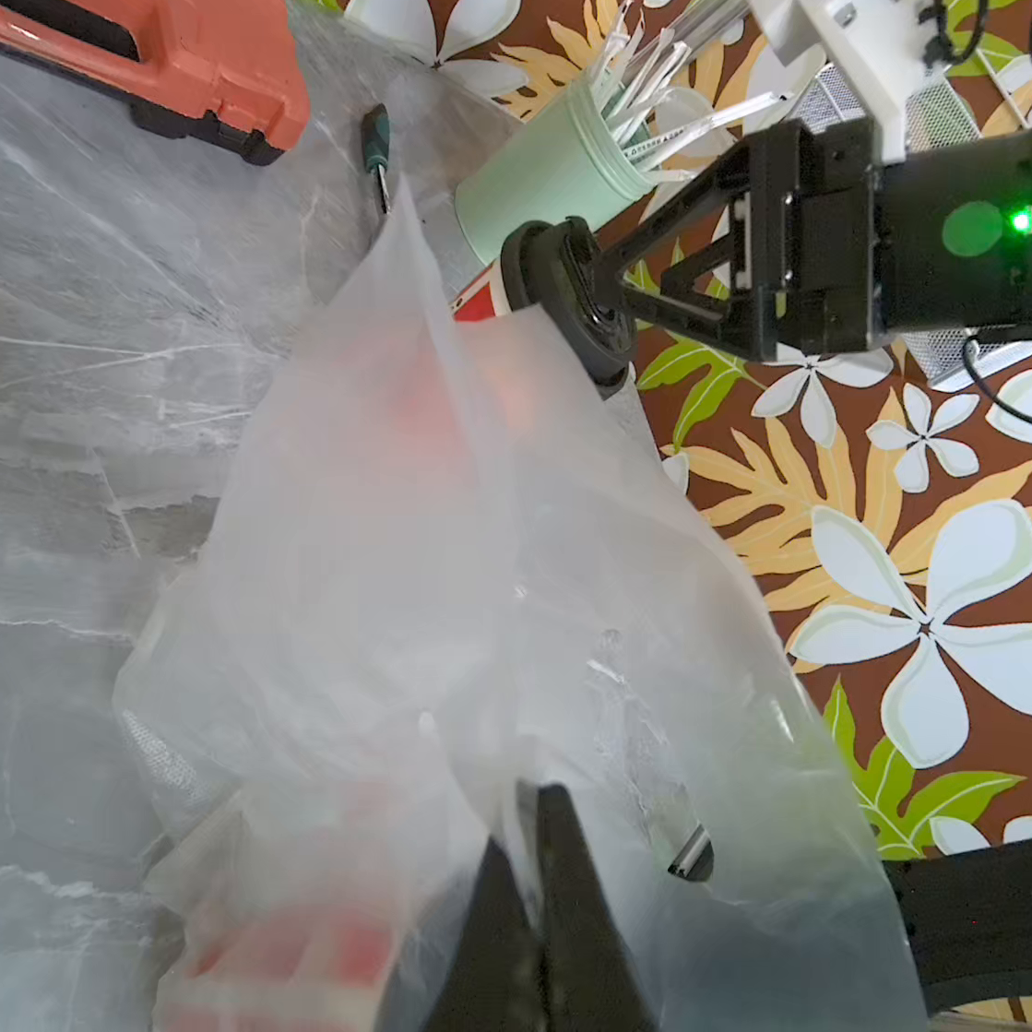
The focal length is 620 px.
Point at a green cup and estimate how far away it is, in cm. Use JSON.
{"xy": [563, 172], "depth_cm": 50.3}
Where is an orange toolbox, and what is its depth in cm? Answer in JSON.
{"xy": [150, 7], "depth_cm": 32.2}
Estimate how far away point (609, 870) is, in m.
0.116
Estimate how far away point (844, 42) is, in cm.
21.1
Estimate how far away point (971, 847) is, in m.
0.614
